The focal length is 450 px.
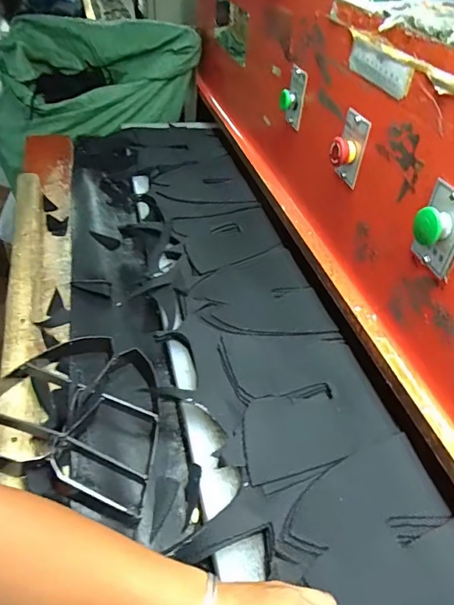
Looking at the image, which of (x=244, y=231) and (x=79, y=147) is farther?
(x=79, y=147)

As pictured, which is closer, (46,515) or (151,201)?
(46,515)

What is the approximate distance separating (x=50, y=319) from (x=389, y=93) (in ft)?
1.838

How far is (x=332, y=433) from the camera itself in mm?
547

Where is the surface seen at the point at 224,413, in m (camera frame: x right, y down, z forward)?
(-0.003, 0.137, 0.558)

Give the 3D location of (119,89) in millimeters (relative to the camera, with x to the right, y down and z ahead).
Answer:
(-271, -537, 1171)

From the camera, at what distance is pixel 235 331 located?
669 millimetres

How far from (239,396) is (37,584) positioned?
302 mm

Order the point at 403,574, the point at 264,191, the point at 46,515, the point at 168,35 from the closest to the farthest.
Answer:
the point at 46,515 < the point at 403,574 < the point at 264,191 < the point at 168,35

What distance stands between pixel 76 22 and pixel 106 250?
68.6 centimetres

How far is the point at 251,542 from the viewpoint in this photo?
18.48 inches

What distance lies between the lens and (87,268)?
0.827m

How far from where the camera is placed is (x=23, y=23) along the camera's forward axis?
115.5cm

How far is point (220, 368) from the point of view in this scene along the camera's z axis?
2.019 feet

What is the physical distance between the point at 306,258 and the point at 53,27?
0.884 meters

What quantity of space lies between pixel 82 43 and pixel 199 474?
112.3 centimetres

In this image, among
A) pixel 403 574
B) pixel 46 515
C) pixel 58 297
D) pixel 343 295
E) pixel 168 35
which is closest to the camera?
pixel 46 515

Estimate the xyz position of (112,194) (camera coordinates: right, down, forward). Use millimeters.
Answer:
(-256, -243, 1041)

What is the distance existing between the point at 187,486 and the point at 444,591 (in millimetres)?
290

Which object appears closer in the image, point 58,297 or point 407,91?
point 407,91

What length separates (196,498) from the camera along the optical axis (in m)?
0.521

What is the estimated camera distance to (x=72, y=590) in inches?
13.20

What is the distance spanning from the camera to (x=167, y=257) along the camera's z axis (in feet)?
2.670
